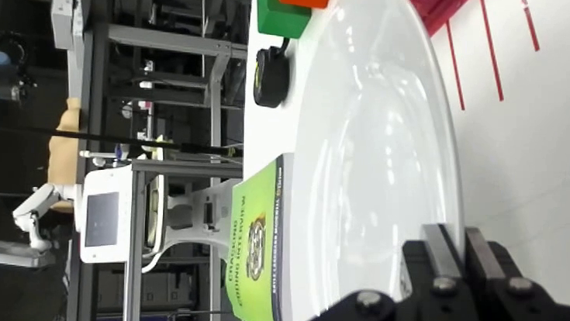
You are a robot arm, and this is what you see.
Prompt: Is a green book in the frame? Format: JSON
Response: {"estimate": true}

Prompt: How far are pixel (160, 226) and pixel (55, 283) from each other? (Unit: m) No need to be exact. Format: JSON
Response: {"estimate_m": 3.9}

